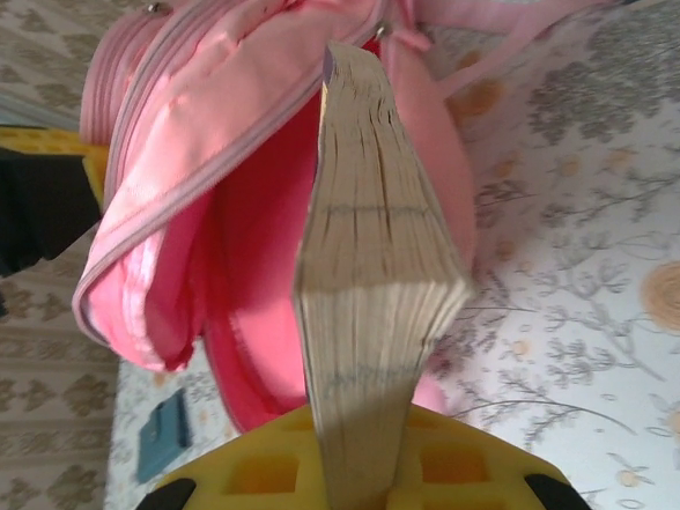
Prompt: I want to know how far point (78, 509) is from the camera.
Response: about 71.8 cm

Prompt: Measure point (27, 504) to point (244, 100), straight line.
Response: about 77.8 cm

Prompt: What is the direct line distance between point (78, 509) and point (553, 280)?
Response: about 79.8 cm

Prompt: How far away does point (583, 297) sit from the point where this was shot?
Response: about 27.1 cm

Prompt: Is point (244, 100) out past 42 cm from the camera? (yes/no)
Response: no

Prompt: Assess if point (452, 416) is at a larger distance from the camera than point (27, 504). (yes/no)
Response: no

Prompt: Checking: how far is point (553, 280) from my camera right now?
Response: about 28.7 cm

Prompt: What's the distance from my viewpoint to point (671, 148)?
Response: about 25.4 cm

